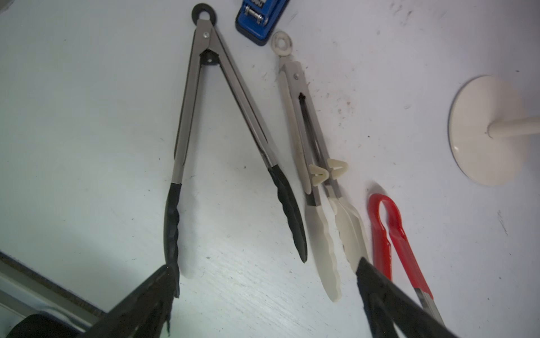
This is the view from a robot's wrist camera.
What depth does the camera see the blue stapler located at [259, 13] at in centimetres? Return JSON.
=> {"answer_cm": 16.9}
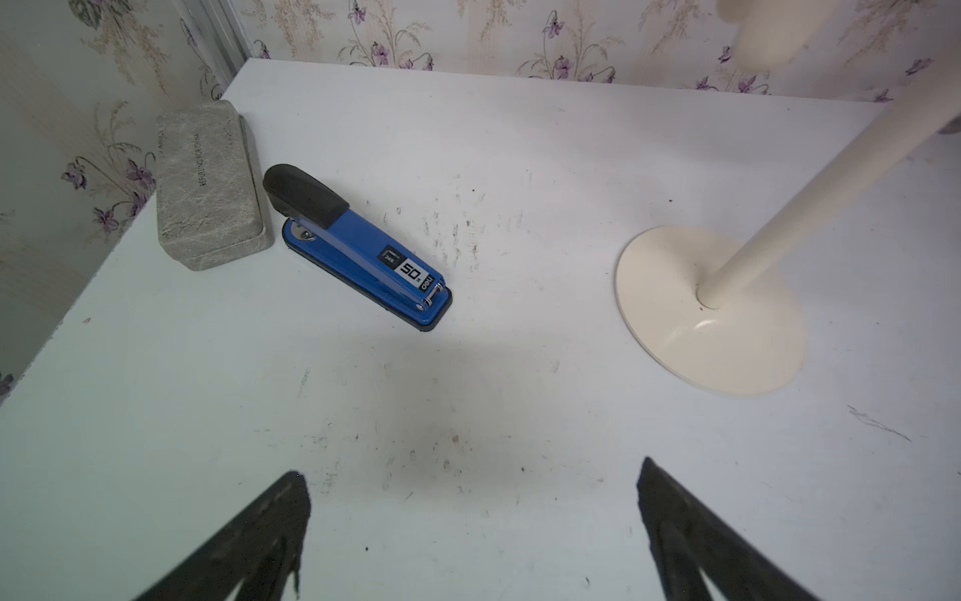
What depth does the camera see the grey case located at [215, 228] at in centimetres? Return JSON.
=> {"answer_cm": 24.6}
